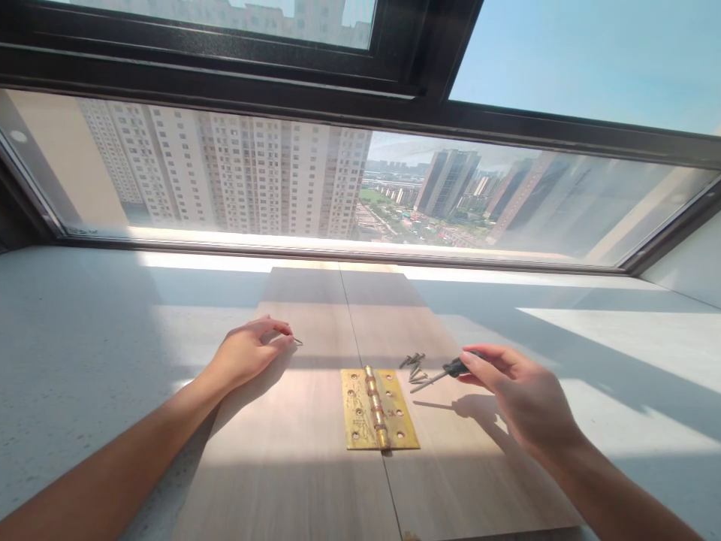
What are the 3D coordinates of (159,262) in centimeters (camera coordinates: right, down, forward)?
(-48.8, -2.4, 51.6)

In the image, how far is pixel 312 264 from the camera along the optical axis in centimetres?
59.6

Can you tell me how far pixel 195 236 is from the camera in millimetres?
687

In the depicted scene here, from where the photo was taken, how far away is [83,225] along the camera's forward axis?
1.849 ft

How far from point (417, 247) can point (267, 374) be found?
2.563 feet

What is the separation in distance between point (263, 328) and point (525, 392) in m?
0.29

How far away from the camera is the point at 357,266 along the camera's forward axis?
0.62 metres

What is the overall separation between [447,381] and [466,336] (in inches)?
5.32

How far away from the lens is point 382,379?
12.26 inches

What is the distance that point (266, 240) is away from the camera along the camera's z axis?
0.77 metres

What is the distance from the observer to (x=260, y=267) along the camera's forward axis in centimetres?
55.0

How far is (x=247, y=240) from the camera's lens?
2.392 ft

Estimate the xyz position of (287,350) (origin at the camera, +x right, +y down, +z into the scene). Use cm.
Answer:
(-10.3, 14.6, 31.7)

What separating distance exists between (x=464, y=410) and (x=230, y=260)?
1.965ft

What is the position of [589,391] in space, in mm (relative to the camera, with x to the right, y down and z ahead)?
(326, 230, 381)

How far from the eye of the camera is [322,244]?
81.6 cm
